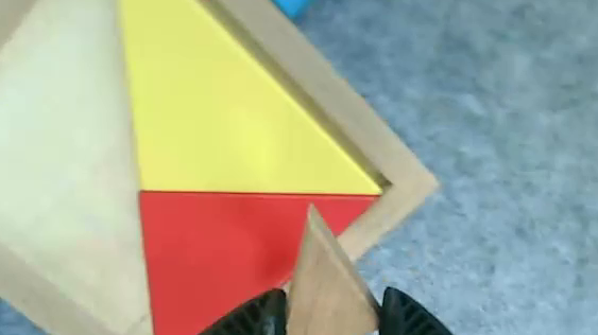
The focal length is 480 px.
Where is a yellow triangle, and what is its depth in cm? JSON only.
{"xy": [220, 119], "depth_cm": 12.9}
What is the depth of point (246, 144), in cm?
13.1
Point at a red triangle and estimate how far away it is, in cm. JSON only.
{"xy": [220, 267], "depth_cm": 14.3}
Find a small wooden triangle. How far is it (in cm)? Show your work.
Position in the image: (320, 294)
Opposite edges: (288, 288), (375, 301)
Size in the image = √((375 − 288)² + (301 − 288)²) = 88 px
Real size ≈ 2.2 cm
Distance = focal length × real size ÷ size in the image = 480 × 2.2 ÷ 88 = 12.0 cm
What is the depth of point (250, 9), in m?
0.12
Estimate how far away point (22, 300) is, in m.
0.15
